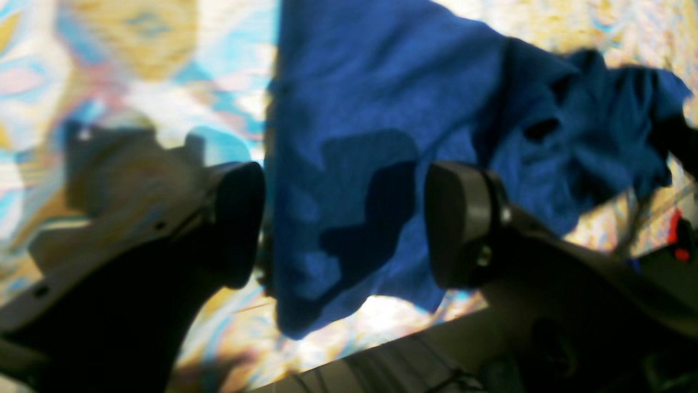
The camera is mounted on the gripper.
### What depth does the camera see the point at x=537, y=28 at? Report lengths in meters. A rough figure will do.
about 0.21 m

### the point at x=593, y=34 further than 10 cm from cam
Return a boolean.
true

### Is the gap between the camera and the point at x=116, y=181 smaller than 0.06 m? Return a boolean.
false

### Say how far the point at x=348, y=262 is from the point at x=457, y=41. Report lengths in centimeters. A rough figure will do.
about 14 cm

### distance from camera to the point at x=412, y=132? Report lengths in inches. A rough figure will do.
about 6 in

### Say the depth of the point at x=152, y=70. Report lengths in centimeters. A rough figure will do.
about 11 cm

